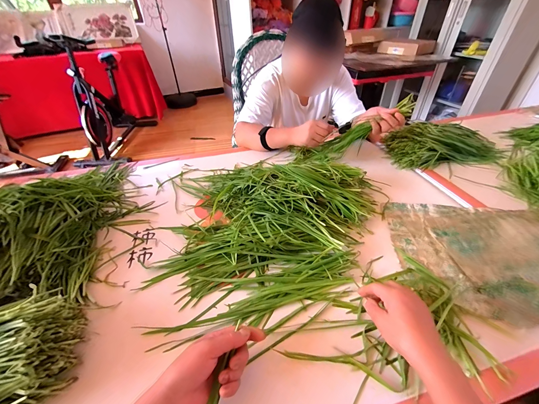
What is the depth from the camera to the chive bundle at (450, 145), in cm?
74.2
